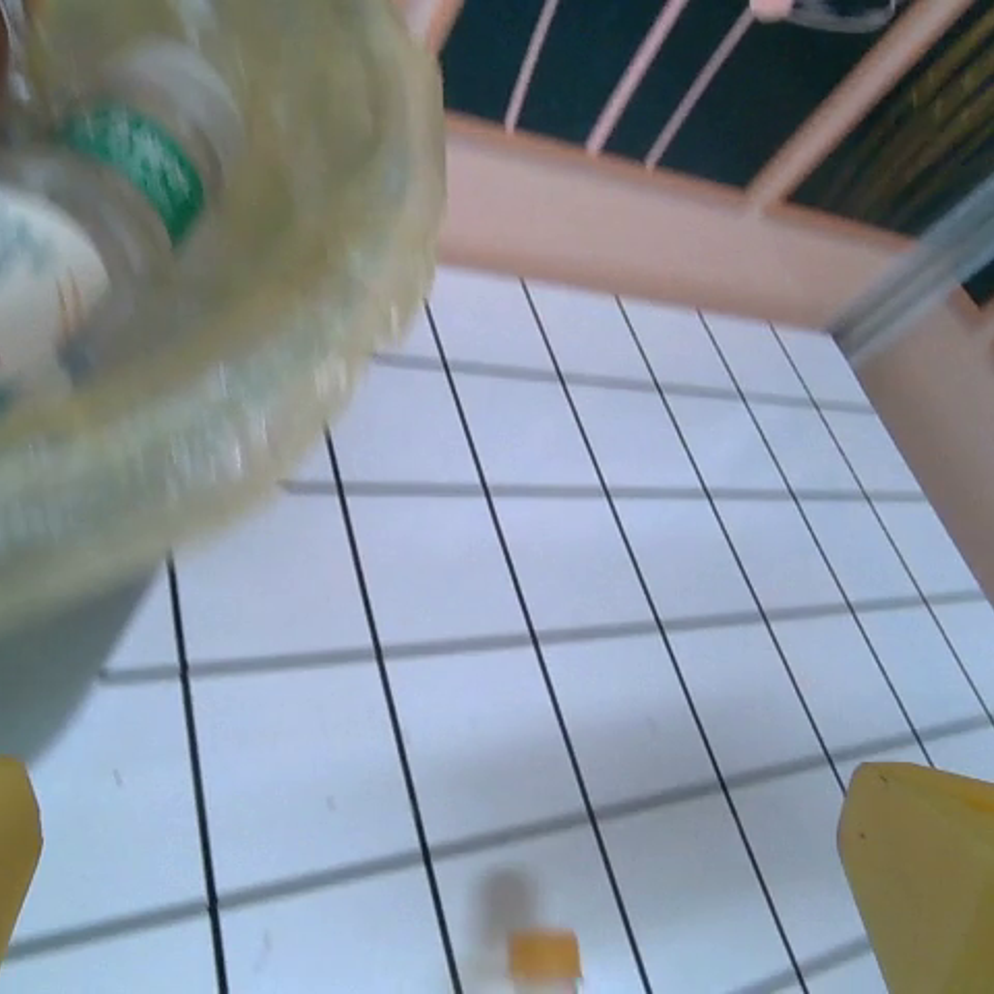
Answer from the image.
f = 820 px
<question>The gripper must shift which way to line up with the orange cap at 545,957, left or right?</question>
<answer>Right.</answer>
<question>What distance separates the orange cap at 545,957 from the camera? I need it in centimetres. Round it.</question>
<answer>Around 34 cm.</answer>
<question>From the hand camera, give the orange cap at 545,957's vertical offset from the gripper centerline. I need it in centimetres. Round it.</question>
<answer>Down 25 cm.</answer>
